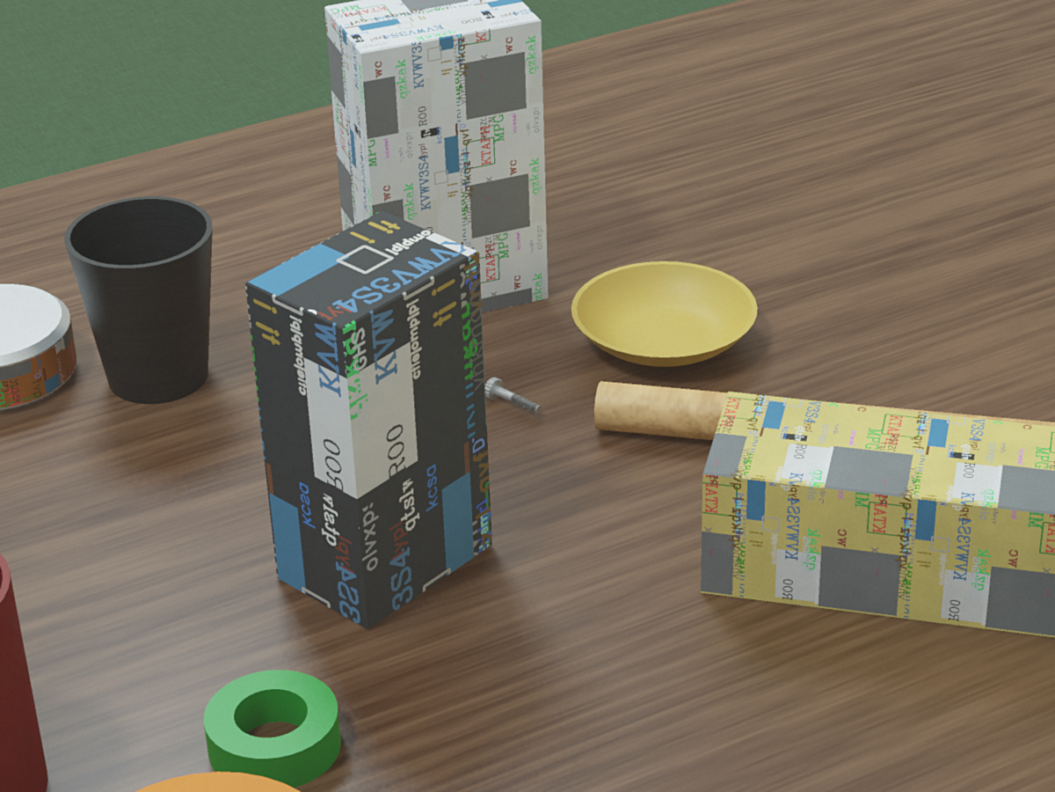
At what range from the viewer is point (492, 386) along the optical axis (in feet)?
4.032

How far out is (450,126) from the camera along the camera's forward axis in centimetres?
124.0

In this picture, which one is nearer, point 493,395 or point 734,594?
point 734,594

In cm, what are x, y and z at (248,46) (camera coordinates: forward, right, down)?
(379.3, -45.8, -57.4)

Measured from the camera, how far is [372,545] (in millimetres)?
1053

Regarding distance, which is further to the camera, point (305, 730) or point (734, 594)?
point (734, 594)

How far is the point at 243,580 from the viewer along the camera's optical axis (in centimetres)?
110.9

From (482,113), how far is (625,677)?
35.1 centimetres

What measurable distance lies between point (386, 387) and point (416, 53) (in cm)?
25.9

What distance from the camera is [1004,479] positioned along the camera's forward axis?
1.042 meters

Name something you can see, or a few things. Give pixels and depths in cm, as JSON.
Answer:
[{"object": "bowl", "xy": [664, 312], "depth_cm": 129.8}, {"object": "bolt", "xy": [498, 391], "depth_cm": 122.8}]

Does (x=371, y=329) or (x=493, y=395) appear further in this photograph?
(x=493, y=395)

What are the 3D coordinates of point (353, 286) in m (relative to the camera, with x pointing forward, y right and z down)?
(1.013, -0.076, -0.048)

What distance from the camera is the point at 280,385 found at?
1035 mm

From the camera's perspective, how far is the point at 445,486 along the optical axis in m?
1.080

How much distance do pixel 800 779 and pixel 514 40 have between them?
44.6 cm

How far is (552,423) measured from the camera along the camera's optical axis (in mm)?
1215

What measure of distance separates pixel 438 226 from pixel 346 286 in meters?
0.262
